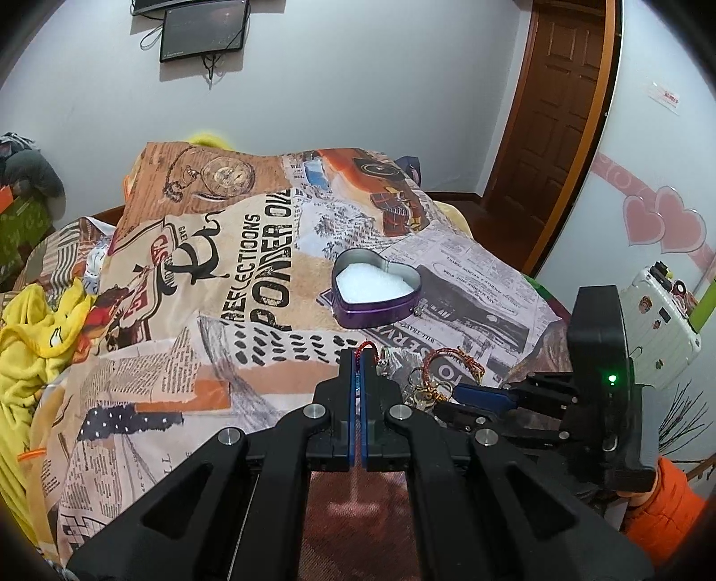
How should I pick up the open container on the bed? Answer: Hold it by its sides and keep it level so the white contents don't spill out.
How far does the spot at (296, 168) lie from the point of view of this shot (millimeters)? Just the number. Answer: 734
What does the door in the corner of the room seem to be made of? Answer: It looks like it's made of wood.
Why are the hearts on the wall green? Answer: They're pink, not green.
